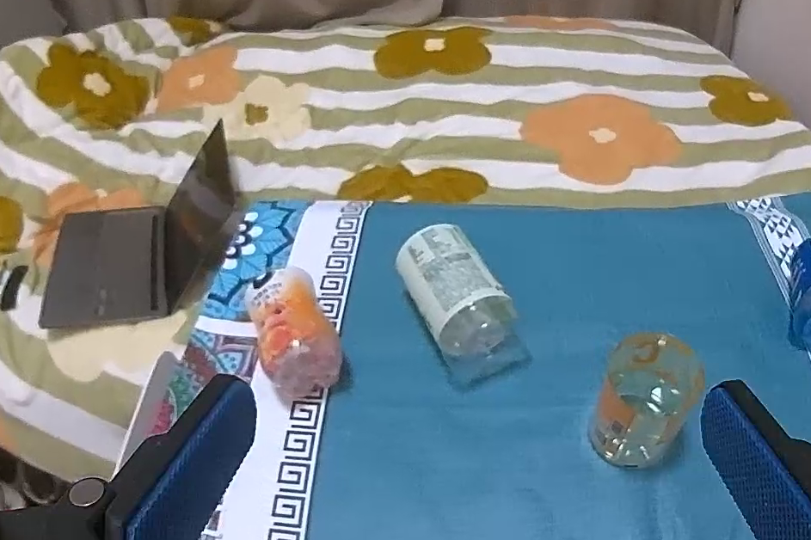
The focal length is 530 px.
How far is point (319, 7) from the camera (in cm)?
137.7
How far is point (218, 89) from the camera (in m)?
1.081
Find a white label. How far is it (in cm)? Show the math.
Pixel: (444, 274)
Edge pixels: (411, 297), (478, 253)
Apparent span = sqrt((478 - 411)^2 + (297 - 253)^2) = 80 px
Actual span: about 5.9 cm
Distance = focal length * actual span / apparent span = 530 * 5.9 / 80 = 39.1 cm
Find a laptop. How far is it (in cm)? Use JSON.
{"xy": [124, 266], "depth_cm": 69.6}
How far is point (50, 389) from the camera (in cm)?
54.8
